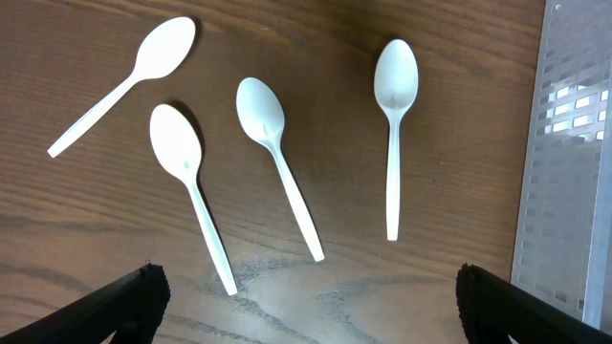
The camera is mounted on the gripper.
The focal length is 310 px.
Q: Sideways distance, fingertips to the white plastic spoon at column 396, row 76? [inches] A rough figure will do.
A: Right: 3 in
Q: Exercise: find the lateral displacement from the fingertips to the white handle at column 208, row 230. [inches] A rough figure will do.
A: Left: 3 in
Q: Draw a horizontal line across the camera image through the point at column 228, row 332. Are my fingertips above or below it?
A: Above
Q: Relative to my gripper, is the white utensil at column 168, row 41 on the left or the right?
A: Left
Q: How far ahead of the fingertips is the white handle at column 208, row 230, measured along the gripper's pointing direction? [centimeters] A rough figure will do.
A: 14 cm
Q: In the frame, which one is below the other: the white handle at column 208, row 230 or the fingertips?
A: The fingertips
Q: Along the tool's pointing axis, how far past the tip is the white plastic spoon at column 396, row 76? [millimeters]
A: 200 mm
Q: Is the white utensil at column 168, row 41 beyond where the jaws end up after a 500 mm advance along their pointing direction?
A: No
